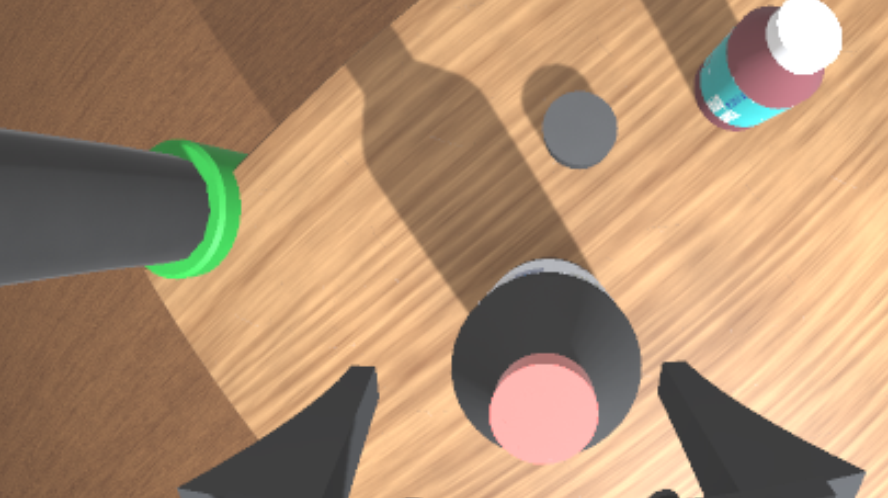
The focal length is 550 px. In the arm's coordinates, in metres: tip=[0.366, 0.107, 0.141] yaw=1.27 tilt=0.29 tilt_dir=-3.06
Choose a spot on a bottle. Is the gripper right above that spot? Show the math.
Bottle: at (547, 387)
Where the gripper would land: (528, 343)
Gap right in the image ≈ 0.006 m
Gap up in the image ≈ -0.008 m
Image right, in the arm's axes = (cos(yaw), sin(yaw)) = (cos(1.27), sin(1.27)) = (0.296, 0.955)
Image up, in the arm's axes = (-sin(yaw), cos(yaw)) = (-0.955, 0.296)
Move = gap right × image right + gap up × image up = 0.006 × (0.296, 0.955) + (-0.008) × (-0.955, 0.296) = (0.009, 0.003) m
New position = tip + move = (0.366, 0.107) + (0.009, 0.003) = (0.375, 0.110) m
Distance to move = √(0.009² + 0.003²) = 0.009 m
Lined up (within 0.02 m)? 0.009 < 0.02, so yes
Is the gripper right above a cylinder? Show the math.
Cylinder: at (579, 130)
Where the gripper would land: (528, 343)
Gap right in the image ≈ 0.022 m
Gap up in the image ≈ 0.084 m
Image right, in the arm's axes = (cos(yaw), sin(yaw)) = (cos(1.27), sin(1.27)) = (0.296, 0.955)
Image up, in the arm's axes = (-sin(yaw), cos(yaw)) = (-0.955, 0.296)
Move = gap right × image right + gap up × image up = 0.022 × (0.296, 0.955) + 0.084 × (-0.955, 0.296) = (-0.074, 0.046) m
New position = tip + move = (0.366, 0.107) + (-0.074, 0.046) = (0.292, 0.153) m
Distance to move = √((-0.074)² + 0.046²) = 0.087 m
Lined up (within 0.02 m)? 0.087 ≥ 0.02, so no
